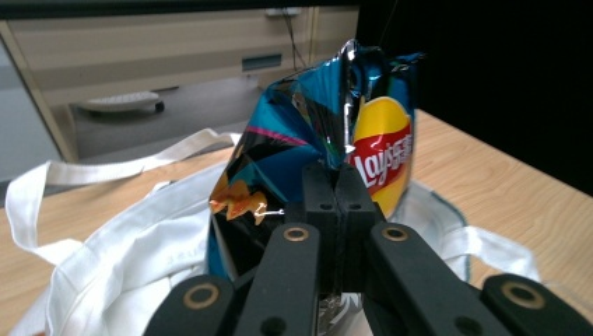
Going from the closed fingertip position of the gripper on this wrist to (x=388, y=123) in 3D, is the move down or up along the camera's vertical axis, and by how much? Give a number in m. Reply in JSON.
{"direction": "up", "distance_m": 0.026}

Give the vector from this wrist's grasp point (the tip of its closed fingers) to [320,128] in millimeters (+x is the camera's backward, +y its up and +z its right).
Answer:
(-3, 23, 0)

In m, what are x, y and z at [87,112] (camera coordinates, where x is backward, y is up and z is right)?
(-1.673, 0.308, -1.164)

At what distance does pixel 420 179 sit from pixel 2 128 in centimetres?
133.6

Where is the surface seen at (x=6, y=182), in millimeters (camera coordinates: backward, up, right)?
(-1132, -54, -1092)

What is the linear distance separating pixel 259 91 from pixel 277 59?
56.9cm

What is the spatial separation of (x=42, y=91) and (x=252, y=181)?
1.317 meters

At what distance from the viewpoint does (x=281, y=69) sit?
1.531m

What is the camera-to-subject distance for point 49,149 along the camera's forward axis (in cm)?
114.1

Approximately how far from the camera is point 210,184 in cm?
30.2

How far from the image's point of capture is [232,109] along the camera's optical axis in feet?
5.909

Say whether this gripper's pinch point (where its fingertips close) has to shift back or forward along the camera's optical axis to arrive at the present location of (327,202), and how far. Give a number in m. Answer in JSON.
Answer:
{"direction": "back", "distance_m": 0.028}

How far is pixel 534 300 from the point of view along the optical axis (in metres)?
0.053

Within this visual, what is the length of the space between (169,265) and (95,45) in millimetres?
1140

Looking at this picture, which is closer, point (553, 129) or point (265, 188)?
point (265, 188)

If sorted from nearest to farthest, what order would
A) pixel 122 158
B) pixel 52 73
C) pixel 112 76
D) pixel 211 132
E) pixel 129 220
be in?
pixel 129 220
pixel 211 132
pixel 52 73
pixel 112 76
pixel 122 158

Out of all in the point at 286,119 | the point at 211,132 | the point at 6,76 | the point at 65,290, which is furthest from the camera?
the point at 6,76

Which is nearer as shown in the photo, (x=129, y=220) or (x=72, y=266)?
(x=72, y=266)

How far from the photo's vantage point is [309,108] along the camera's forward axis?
11.8 cm

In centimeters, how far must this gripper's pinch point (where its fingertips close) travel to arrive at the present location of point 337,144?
1.7

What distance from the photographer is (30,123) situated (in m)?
1.060

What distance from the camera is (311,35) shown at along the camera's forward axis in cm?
150.0

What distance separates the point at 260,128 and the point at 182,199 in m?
0.196

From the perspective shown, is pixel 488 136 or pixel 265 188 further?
pixel 488 136

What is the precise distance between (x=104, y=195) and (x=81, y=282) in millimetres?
187

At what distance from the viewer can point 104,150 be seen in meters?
1.409

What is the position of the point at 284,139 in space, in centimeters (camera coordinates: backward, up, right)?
(-12.2, 1.2, -0.5)
